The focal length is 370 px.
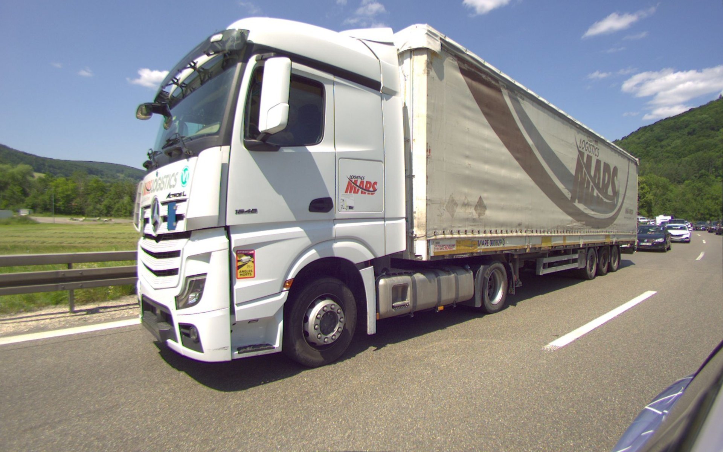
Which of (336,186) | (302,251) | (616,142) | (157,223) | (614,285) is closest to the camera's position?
(302,251)

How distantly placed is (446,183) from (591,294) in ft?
16.3

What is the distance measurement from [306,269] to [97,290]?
16.1 feet

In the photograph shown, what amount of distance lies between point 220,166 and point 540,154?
667 cm

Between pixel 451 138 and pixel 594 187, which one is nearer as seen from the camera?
pixel 451 138

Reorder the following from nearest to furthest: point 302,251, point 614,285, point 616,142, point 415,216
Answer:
point 302,251
point 415,216
point 614,285
point 616,142

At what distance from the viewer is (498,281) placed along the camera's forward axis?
6792mm

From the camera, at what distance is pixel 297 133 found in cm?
394

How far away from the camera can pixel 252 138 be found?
133 inches

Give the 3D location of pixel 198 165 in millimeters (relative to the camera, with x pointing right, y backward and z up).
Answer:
(-1534, -3617, 524)

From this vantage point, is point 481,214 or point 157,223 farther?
point 481,214

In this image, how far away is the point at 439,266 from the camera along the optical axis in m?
5.54

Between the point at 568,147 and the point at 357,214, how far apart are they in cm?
685

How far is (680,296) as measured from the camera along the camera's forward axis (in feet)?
25.8

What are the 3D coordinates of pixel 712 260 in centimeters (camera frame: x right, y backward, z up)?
(1474, -1549, -152)

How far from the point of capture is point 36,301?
658 centimetres

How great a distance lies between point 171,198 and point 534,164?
6504 mm

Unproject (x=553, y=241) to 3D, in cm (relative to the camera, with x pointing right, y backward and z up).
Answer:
(426, -809, -42)

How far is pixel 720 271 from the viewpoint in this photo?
11.9m

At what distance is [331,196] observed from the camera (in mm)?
3969

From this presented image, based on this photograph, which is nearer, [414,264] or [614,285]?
[414,264]

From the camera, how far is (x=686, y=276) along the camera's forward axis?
1080 centimetres

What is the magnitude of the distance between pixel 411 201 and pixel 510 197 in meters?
2.76
